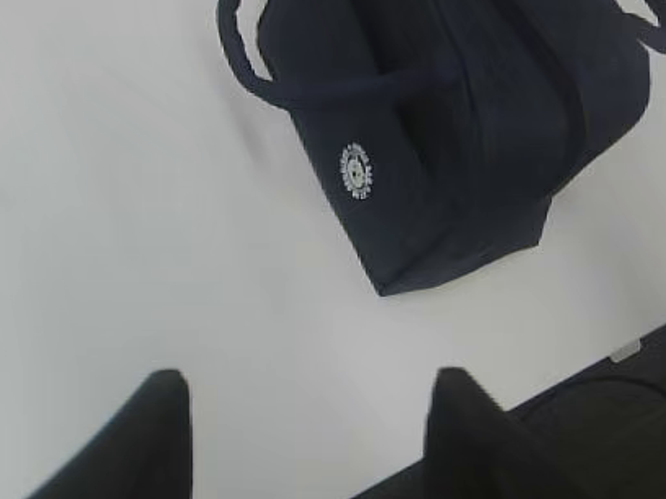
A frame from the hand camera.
**Question:** What's the distance to the point at (51, 401) from the camera position, in m?
**Answer:** 0.490 m

**Question:** What's the distance to the point at (446, 170) from the camera position, in m?
**Answer:** 0.417 m

**Question:** What's the distance to the point at (372, 279) from the camera position, in m?
**Answer:** 0.537 m

**Question:** What's the distance to the point at (133, 336) from the camera position, in m?
**Answer:** 0.510 m

**Question:** What's the distance to the point at (43, 375) from the camera position, in m?
**Answer:** 0.495 m

**Question:** What's the distance to the point at (467, 336) from the camera position, in m?
**Answer:** 0.540 m

